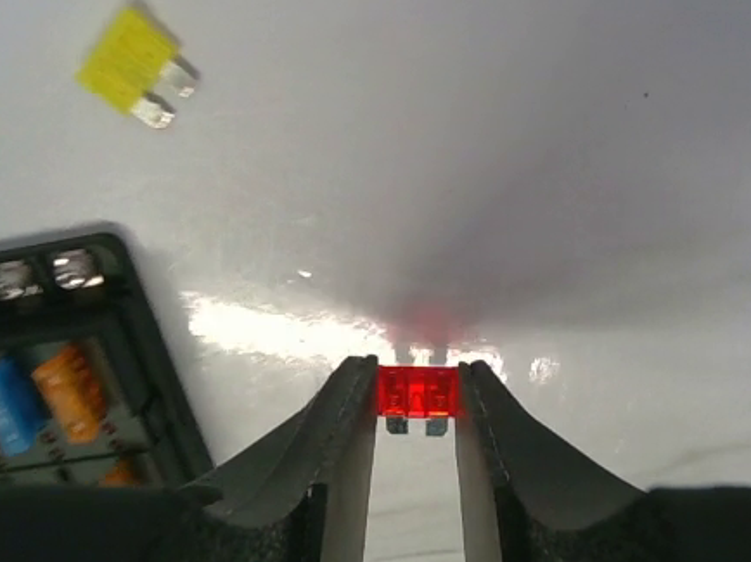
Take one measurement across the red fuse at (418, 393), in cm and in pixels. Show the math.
True size ≈ 1.0 cm
Edge pixels: (418, 367), (418, 417)
Size in pixels = 417 - 367 = 50 px
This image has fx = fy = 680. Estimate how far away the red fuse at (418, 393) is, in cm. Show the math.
Depth = focal length × true size / size in pixels = 680 × 1.0 / 50 = 13.6 cm
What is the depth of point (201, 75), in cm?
14.1
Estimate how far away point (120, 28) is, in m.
0.137
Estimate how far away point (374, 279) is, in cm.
15.9
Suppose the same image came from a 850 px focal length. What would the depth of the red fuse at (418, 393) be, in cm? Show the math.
Depth = focal length × true size / size in pixels = 850 × 1.0 / 50 = 17.0 cm
